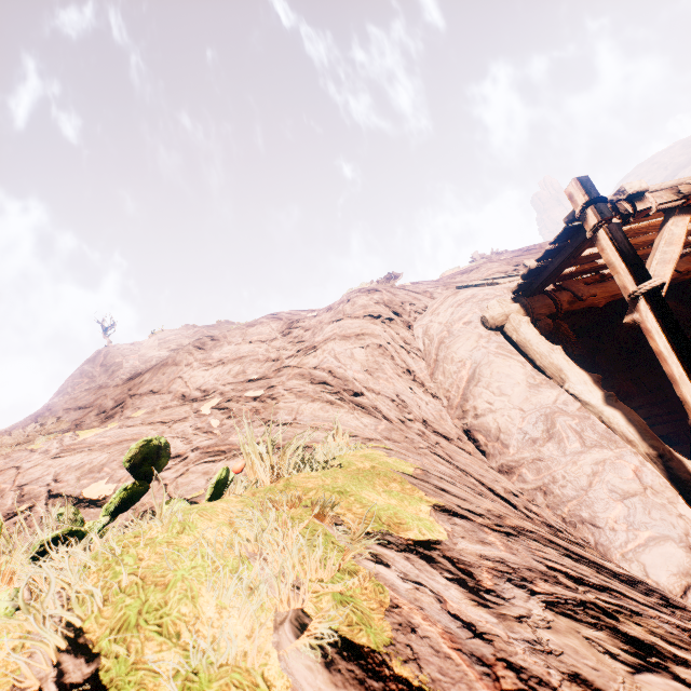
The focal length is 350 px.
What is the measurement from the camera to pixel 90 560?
32.7 inches

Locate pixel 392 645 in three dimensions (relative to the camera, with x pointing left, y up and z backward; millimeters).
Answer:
(-110, -703, -811)

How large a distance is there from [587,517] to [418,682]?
13.4 ft

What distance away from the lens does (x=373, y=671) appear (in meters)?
0.74

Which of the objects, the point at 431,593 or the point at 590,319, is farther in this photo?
the point at 590,319

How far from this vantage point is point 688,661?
91 cm

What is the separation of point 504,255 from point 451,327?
664 centimetres

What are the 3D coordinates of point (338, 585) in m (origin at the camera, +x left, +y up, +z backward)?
(0.02, -0.60, -0.86)

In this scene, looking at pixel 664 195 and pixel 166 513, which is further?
pixel 664 195

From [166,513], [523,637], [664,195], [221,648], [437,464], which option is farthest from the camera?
[664,195]

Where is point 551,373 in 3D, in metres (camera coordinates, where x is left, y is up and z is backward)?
(-3.09, -0.41, -5.19)

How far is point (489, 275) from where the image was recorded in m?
9.55

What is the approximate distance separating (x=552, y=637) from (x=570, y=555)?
90cm

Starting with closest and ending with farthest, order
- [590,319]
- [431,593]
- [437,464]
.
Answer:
[431,593] → [437,464] → [590,319]

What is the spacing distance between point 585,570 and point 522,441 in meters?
3.33

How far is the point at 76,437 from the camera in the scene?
5895 mm

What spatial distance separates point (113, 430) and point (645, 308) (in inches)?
300

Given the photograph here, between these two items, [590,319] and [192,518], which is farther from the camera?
[590,319]

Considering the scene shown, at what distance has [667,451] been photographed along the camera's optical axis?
12.9 feet

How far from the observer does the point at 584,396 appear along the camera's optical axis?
4.68m

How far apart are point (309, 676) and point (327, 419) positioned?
151 inches

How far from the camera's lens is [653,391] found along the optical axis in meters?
9.21

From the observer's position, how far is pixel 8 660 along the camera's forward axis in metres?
0.68
